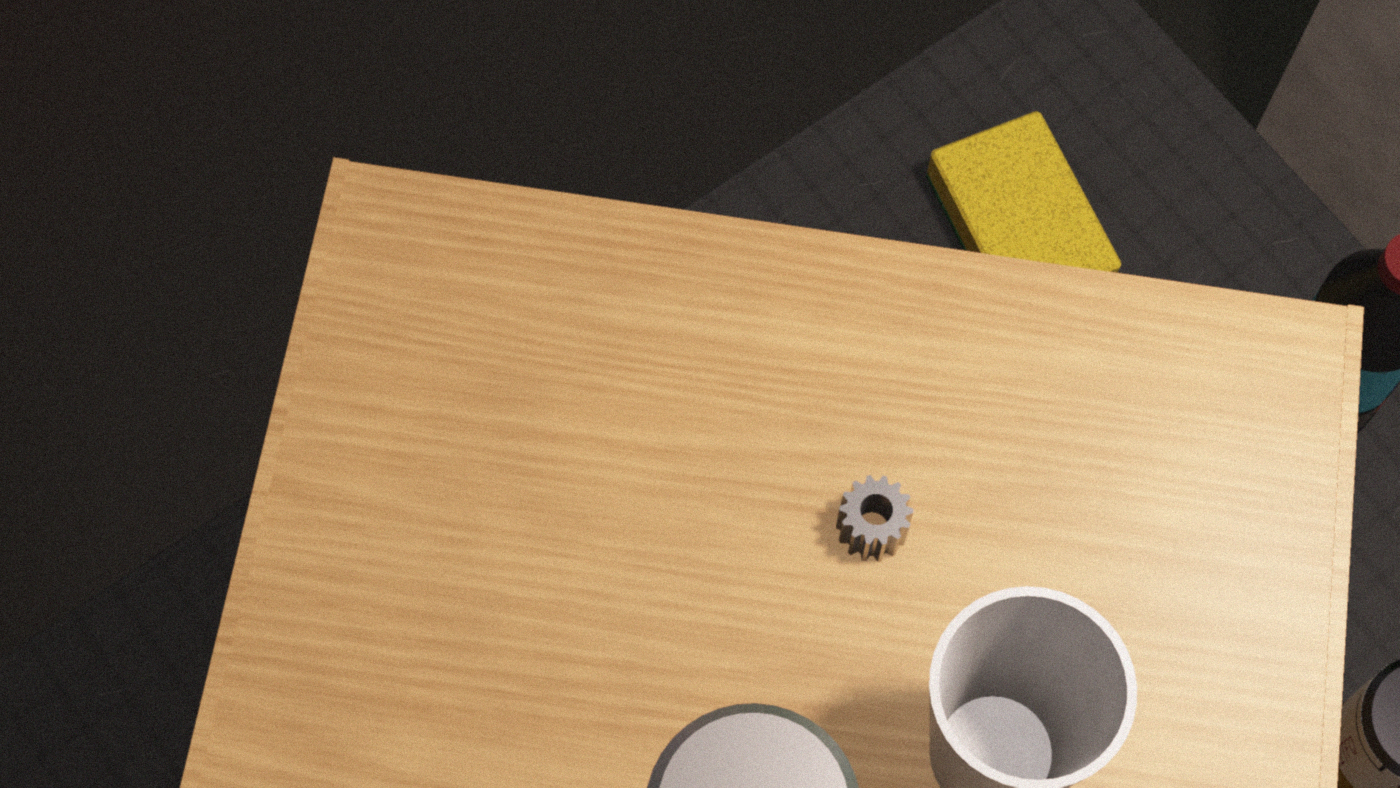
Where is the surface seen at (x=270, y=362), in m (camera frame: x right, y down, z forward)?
(-0.399, -0.029, 2.105)

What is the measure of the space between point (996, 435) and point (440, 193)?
0.24 m

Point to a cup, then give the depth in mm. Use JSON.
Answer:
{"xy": [1028, 692], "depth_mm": 805}

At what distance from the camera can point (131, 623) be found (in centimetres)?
125.7

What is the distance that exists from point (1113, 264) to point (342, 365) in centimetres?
57.9

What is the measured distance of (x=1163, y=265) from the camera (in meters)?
1.34

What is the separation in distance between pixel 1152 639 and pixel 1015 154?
21.70 inches

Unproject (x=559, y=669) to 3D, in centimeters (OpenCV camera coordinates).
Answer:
(-5.1, 10.0, 82.4)

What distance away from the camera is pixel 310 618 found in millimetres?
831

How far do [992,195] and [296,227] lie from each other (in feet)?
3.29

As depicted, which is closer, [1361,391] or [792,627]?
[792,627]

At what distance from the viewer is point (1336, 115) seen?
198.4cm

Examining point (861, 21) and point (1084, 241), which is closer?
point (1084, 241)

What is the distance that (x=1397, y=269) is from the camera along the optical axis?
44.80 inches

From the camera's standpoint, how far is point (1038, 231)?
1312 millimetres

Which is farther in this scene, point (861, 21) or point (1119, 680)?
point (861, 21)

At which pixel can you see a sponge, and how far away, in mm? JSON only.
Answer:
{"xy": [1018, 197], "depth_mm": 1320}

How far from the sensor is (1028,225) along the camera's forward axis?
1.31 metres

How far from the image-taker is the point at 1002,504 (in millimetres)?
848
